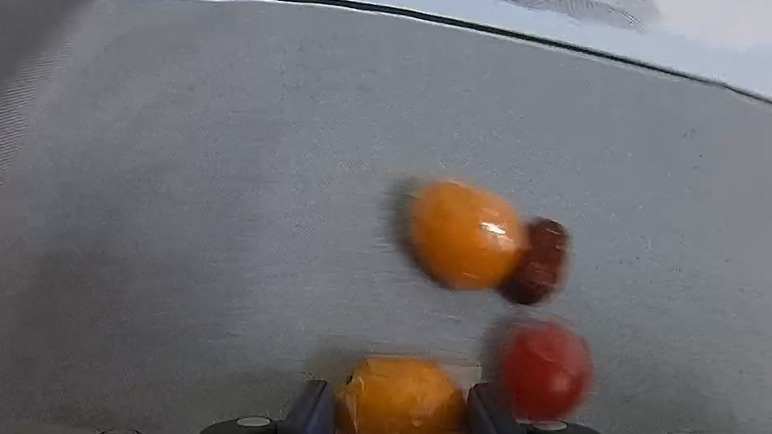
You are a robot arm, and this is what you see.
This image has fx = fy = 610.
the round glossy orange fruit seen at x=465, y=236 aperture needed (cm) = 4
